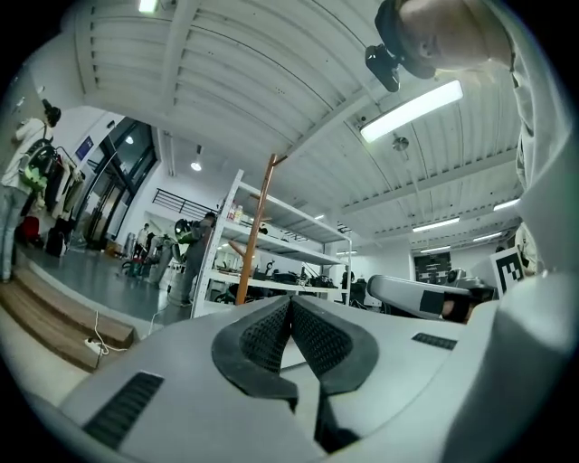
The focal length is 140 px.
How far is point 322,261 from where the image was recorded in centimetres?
200.7

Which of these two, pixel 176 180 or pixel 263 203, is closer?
pixel 263 203

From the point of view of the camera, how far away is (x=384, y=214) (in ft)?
10.143

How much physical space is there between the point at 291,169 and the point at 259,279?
1.891 meters

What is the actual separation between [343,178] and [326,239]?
1129 millimetres

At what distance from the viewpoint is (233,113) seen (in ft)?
4.446

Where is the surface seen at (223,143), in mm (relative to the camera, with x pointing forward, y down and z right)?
(1588, -1206, -899)

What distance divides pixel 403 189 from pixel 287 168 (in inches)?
86.63

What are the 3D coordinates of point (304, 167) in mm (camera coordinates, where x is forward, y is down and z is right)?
(2183, -1070, 255)

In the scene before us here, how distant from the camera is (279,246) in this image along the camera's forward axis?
1.509 m

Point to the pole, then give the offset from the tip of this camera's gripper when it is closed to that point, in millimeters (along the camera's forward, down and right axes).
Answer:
(256, 225), offset (451, -75, -145)

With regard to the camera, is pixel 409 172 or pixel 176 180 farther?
pixel 176 180

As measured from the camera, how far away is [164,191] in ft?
15.742

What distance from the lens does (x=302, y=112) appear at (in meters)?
1.315

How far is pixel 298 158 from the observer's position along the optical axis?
2.020 m

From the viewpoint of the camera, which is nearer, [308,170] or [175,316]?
[175,316]

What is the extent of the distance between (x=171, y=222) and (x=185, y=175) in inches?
90.81

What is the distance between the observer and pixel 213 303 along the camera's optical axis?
4.176ft
